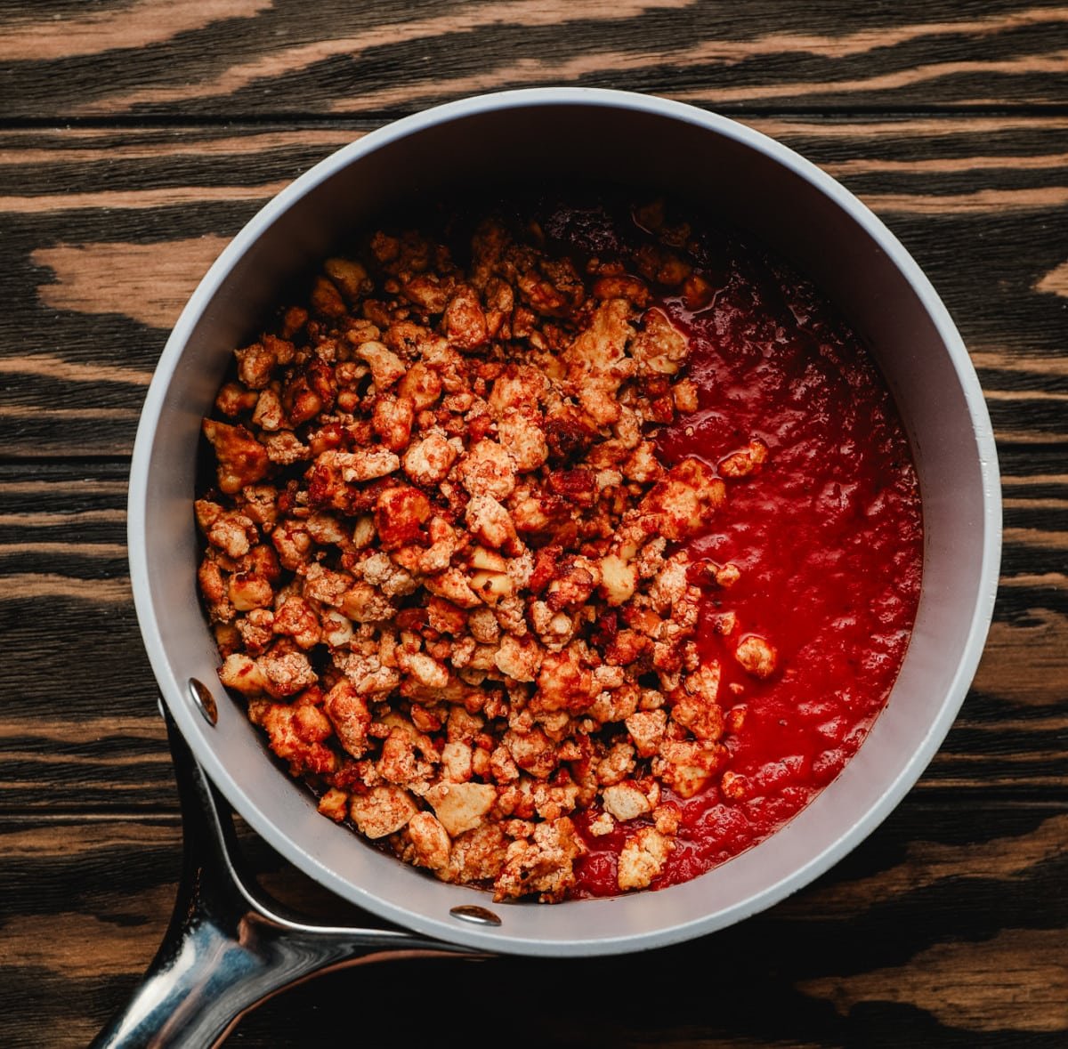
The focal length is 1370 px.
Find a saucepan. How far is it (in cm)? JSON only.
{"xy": [647, 165], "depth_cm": 32.5}
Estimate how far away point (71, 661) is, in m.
0.36
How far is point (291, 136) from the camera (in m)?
0.35
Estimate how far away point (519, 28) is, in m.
0.35
